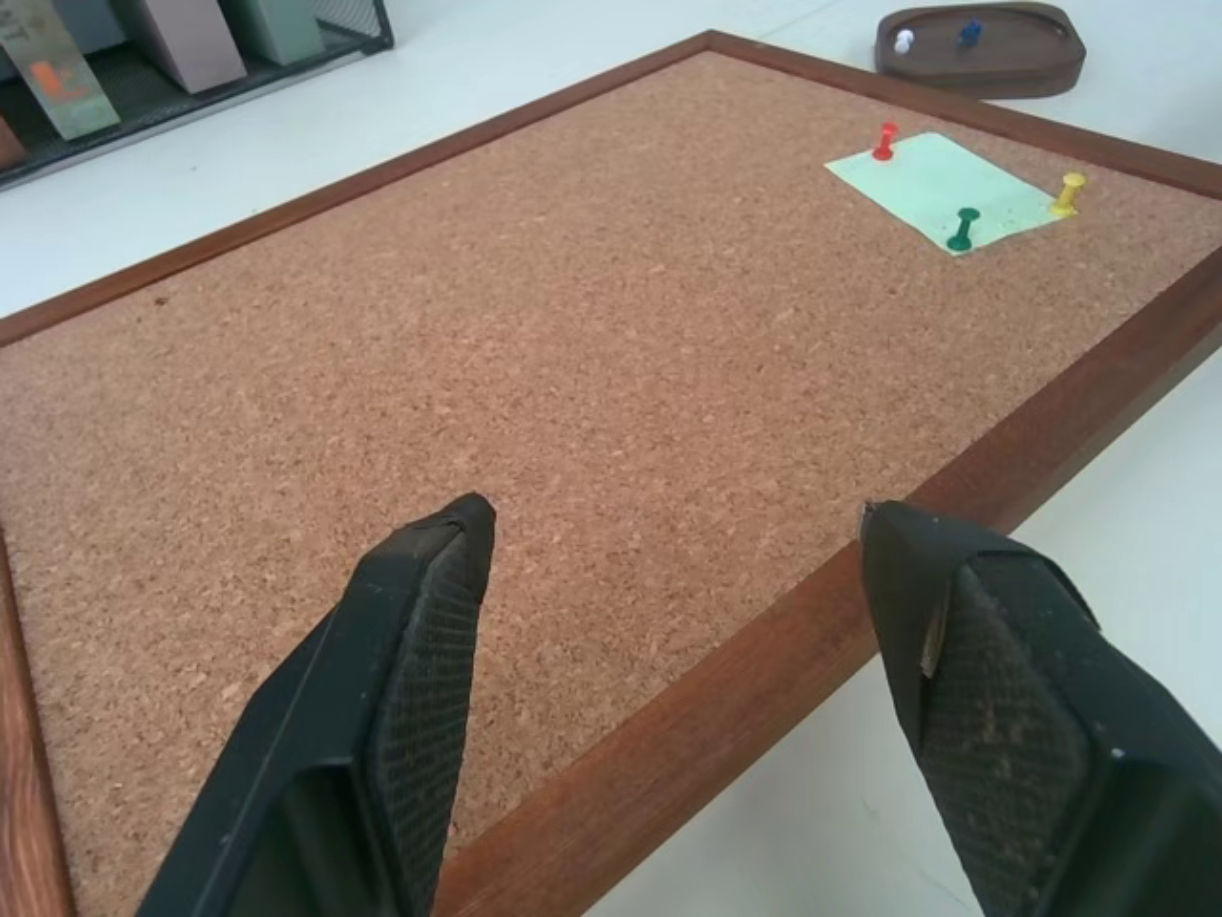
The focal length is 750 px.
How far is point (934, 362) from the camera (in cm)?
20.0
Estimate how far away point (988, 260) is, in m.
0.228
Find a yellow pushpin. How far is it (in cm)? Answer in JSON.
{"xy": [1075, 180], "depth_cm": 23.5}
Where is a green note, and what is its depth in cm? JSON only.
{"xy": [936, 176], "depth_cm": 26.6}
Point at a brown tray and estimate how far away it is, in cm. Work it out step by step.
Pixel: (1028, 56)
Edge pixels: (875, 50), (1085, 50)
Apparent size = 1085 - 875 = 210 px
Real size ≈ 9.1 cm
Distance from the camera = focal length · real size / apparent size = 750 · 9.1 / 210 = 32.5 cm
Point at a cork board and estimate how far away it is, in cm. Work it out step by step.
Pixel: (631, 323)
Edge pixels: (35, 681), (1191, 193)
Apparent size = √((1191 - 35)² + (681 - 193)²) = 1255 px
Real size ≈ 35.3 cm
Distance from the camera = focal length · real size / apparent size = 750 · 35.3 / 1255 = 21.1 cm
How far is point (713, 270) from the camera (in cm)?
24.2
